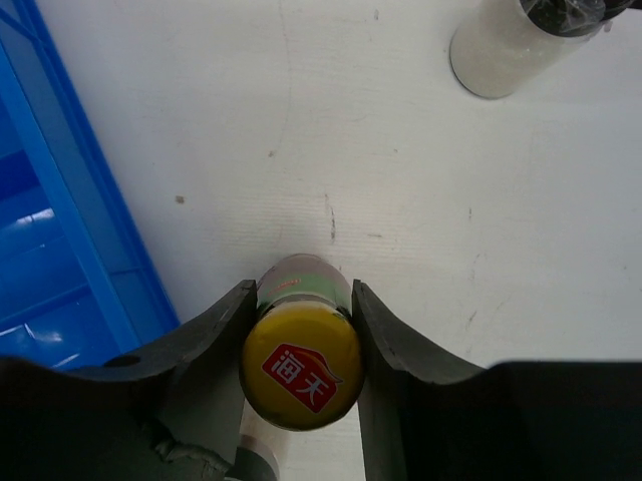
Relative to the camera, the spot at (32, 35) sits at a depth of 24.4 centimetres.
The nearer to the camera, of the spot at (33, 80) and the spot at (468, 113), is the spot at (33, 80).
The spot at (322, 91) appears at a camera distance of 29.1 centimetres.
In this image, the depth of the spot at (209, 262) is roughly 28.4 centimetres.
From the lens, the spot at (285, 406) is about 10.0 centimetres away.
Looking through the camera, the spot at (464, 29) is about 27.5 centimetres away.
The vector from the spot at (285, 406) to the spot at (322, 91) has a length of 24.6 centimetres.
